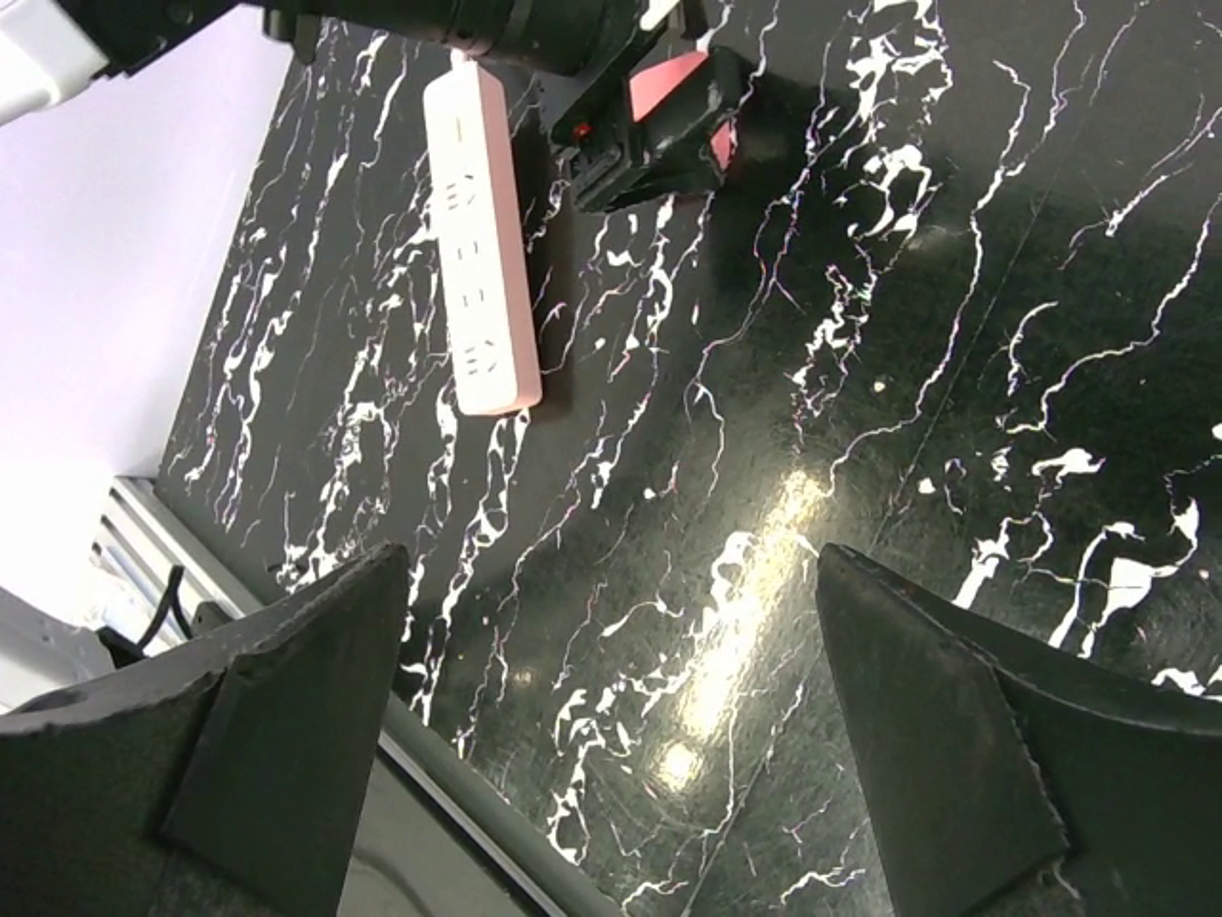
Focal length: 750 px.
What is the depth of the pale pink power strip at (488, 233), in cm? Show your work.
Real span ≈ 4.9 cm
Endpoints: (439, 240), (520, 229)
Span in the image = √((520 − 439)² + (240 − 229)²) = 82 px
Distance from the camera = focal length × real span ÷ span in the image = 750 × 4.9 ÷ 82 = 44.8 cm
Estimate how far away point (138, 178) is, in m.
0.619
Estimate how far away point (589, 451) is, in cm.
41.3
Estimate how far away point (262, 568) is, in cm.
57.1
